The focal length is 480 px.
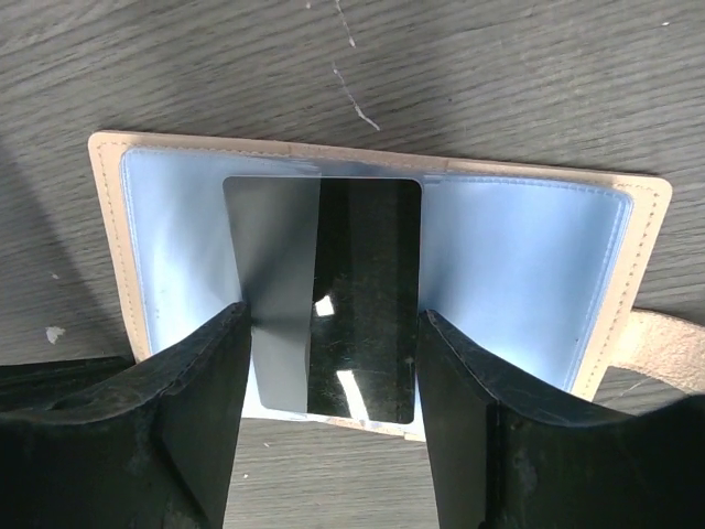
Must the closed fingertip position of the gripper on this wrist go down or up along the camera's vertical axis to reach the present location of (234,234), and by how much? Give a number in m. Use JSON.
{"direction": "up", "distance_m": 0.027}

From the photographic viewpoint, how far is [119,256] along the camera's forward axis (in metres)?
0.155

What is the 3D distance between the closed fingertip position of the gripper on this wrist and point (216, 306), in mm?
39

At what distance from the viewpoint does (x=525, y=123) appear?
0.124 m

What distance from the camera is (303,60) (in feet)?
0.404

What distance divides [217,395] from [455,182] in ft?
0.269

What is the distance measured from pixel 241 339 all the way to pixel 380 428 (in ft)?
0.233

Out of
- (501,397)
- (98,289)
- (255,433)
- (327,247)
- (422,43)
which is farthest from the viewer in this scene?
(255,433)

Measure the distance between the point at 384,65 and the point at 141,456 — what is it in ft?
0.337

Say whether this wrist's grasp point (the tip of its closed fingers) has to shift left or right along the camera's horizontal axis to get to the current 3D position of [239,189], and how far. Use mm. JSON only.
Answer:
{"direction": "left", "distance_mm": 26}

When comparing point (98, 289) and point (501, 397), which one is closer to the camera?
point (501, 397)

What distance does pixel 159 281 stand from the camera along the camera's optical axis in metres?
0.155

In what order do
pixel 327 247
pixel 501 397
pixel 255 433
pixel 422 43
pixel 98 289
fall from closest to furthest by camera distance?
pixel 501 397
pixel 422 43
pixel 327 247
pixel 98 289
pixel 255 433

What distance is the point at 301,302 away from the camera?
150mm

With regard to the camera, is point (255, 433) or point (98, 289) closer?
point (98, 289)

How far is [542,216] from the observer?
0.132 metres

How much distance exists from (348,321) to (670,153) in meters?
0.099

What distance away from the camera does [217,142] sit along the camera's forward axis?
0.135 m

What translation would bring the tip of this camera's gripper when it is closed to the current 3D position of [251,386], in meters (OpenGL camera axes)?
(-0.029, -0.026, -0.018)

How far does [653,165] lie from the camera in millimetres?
125

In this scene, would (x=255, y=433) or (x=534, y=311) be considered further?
(x=255, y=433)

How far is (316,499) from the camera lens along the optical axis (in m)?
0.204

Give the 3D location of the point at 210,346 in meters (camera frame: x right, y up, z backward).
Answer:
(-0.032, -0.019, -0.107)

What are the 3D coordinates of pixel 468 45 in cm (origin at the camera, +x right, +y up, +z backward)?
(2.8, 5.4, -11.7)

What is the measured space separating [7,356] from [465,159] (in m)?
0.189

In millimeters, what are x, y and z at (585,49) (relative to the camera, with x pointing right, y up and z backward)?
(56, 52, -115)

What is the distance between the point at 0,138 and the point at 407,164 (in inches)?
4.88
